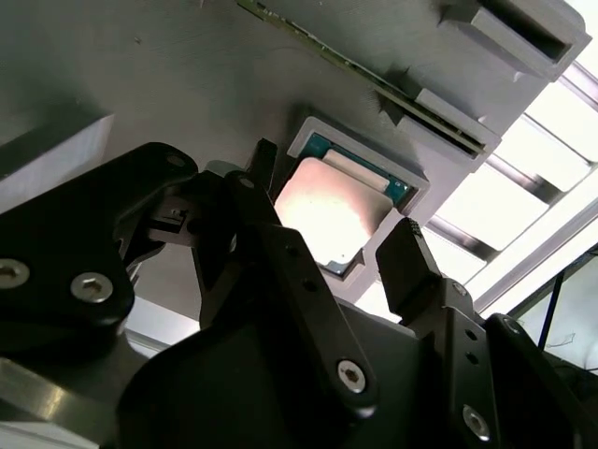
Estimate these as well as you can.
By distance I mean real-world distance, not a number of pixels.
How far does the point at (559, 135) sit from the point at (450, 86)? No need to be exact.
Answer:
Estimated: 6 centimeters.
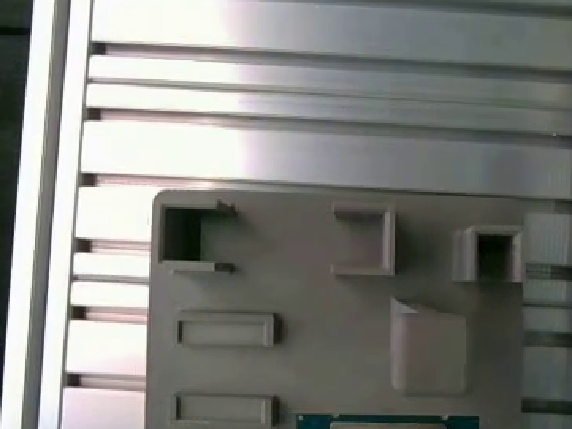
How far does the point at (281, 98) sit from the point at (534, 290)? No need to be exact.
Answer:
Estimated: 19 centimeters.
